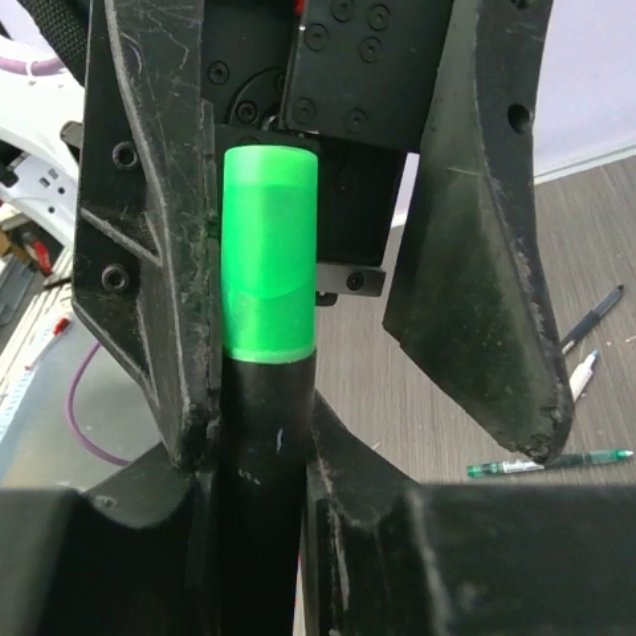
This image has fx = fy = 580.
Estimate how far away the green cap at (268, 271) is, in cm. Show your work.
Actual span: about 3.4 cm
Edges: (267, 362), (270, 146)
Span in the image = sqrt((270 - 267)^2 + (362 - 146)^2) = 216 px
Distance = focal length * actual span / span in the image = 580 * 3.4 / 216 = 9.1 cm
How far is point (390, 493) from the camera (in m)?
0.078
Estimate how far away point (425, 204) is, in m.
0.146
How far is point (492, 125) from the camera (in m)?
0.128
